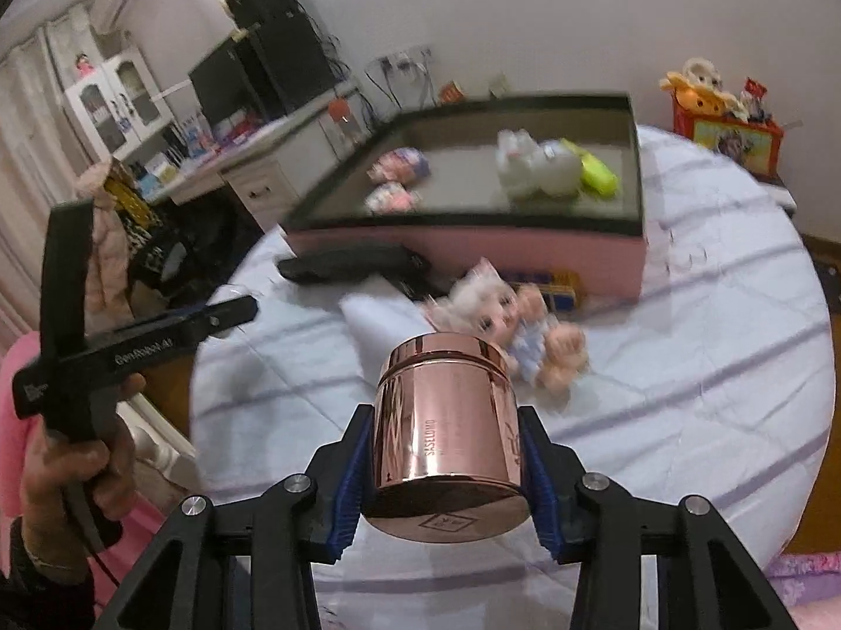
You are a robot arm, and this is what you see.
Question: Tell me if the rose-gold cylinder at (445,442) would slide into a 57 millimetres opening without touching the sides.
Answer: Yes.

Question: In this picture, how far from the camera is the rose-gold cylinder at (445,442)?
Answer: In this image, the depth of the rose-gold cylinder at (445,442) is roughly 84 millimetres.

